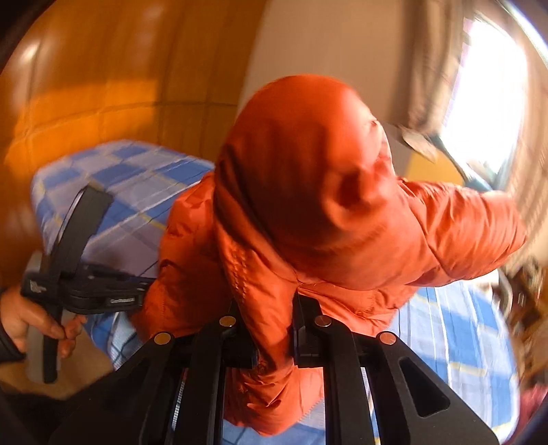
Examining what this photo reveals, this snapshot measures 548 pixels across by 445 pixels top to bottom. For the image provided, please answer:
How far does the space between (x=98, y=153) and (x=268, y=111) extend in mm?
834

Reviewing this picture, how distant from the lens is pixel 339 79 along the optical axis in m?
1.109

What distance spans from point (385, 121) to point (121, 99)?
150.9cm

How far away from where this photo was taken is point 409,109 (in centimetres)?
86.9

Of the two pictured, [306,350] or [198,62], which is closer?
[306,350]

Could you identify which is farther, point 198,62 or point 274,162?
point 198,62

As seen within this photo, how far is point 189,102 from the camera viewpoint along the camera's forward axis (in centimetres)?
107.4

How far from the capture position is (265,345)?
7.7cm

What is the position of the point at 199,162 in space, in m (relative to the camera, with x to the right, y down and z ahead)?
(-0.245, -0.224, 0.645)

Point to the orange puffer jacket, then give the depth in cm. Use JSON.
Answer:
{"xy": [308, 240], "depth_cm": 8.1}

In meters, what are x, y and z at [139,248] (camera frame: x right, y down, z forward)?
(-0.219, 0.031, 0.296)

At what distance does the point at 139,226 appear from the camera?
0.336m

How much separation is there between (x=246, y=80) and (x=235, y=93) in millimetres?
137

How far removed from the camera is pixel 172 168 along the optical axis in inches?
22.05

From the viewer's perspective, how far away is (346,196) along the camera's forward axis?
0.071m

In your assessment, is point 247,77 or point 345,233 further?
point 247,77

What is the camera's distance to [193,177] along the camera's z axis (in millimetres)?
541

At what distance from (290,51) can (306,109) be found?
164.9 centimetres
